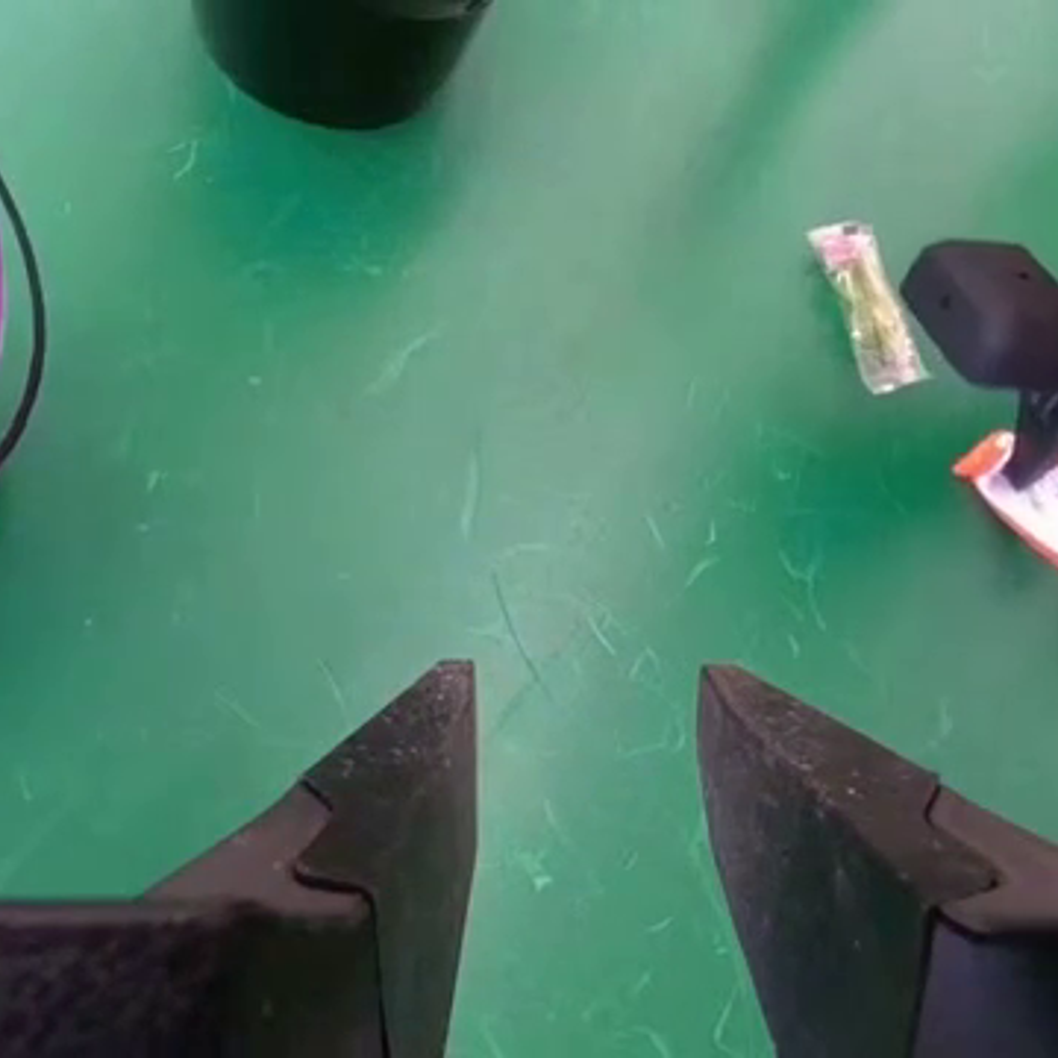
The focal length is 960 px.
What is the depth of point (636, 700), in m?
0.35
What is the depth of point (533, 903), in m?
0.32
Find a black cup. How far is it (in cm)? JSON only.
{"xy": [342, 60], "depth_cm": 33.4}
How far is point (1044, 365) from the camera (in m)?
0.32
